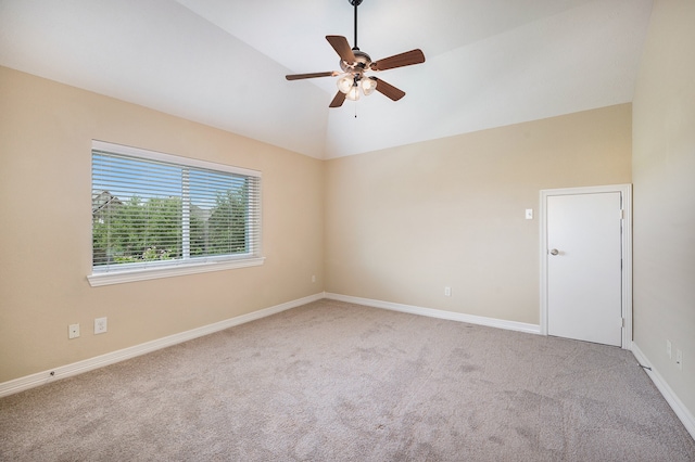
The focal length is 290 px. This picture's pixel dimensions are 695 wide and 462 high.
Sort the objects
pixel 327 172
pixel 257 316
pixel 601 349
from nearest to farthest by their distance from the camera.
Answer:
pixel 601 349 < pixel 257 316 < pixel 327 172

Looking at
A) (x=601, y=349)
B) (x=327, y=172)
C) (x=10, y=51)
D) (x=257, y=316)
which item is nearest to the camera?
(x=10, y=51)

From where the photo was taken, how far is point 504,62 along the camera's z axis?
9.48 feet

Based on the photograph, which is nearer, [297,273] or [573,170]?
[573,170]

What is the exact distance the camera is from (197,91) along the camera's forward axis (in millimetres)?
2977

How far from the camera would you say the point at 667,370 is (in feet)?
6.81

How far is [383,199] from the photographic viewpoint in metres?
4.48

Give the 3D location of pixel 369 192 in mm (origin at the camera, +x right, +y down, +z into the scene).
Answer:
(361, -625, 4621)

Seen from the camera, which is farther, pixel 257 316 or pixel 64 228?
pixel 257 316

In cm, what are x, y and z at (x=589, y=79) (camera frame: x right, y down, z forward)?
(241, -151, 284)

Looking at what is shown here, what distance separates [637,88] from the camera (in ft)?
8.86

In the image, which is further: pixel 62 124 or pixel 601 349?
pixel 601 349

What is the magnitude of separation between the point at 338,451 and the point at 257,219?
3066 mm

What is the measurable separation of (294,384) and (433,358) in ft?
4.36

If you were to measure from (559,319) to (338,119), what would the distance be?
385cm

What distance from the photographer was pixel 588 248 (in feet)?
10.1

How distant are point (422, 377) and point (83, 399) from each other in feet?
8.47

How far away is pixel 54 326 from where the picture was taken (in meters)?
2.37

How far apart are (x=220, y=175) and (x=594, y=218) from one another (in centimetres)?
435

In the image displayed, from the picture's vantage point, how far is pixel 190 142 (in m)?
3.23

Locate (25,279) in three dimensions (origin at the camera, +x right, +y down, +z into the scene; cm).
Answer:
(-252, 38, 223)

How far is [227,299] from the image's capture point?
3.61 metres

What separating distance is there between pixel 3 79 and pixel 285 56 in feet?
7.26
